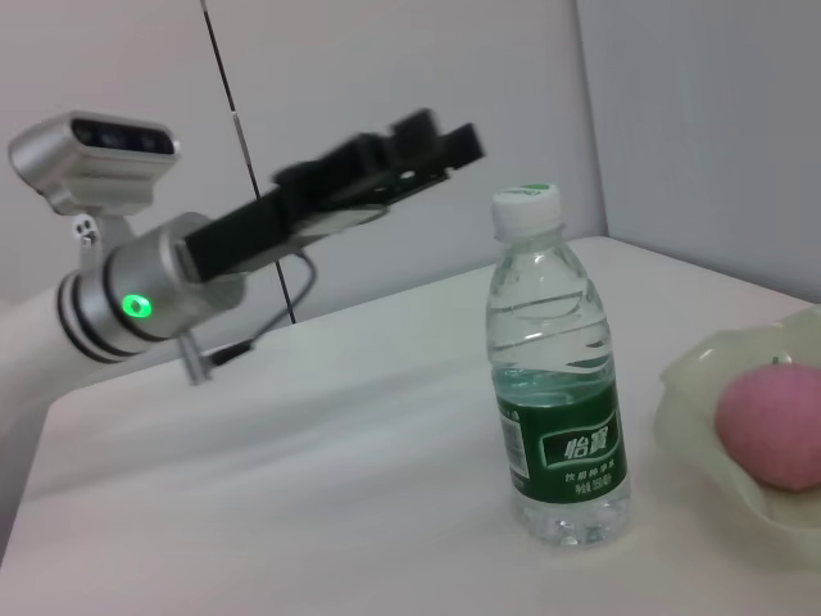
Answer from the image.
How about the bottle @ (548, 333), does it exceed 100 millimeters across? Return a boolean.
False

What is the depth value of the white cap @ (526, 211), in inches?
It's 13 inches away.

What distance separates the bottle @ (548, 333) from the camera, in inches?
Looks like 14 inches.

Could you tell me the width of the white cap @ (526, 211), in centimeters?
3 centimeters wide.

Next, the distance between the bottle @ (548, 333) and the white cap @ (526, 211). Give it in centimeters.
Close to 6 centimeters.

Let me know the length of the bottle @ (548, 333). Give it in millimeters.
It comes to about 180 millimeters.

